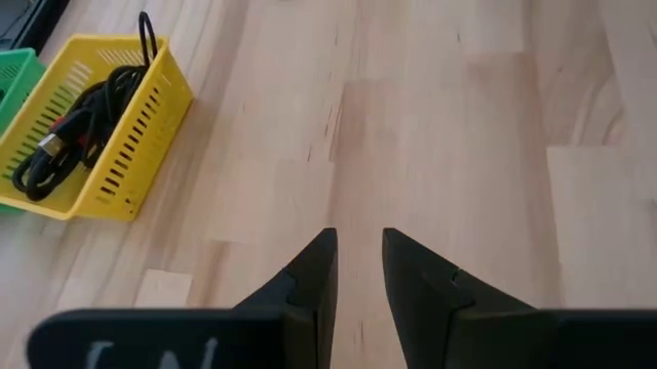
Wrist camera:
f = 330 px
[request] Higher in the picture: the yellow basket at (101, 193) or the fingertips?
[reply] The yellow basket at (101, 193).
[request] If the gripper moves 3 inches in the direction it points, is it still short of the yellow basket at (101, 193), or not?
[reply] Yes.
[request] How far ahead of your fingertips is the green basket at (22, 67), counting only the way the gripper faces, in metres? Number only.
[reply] 0.234
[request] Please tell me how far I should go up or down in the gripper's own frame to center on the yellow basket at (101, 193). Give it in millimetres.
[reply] 26 down
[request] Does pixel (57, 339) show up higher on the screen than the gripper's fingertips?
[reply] No.
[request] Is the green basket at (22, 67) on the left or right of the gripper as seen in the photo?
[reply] left
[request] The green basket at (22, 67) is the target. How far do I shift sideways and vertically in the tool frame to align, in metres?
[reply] 0.303 left, then 0.056 up
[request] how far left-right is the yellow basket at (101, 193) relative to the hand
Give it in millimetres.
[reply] 169 left
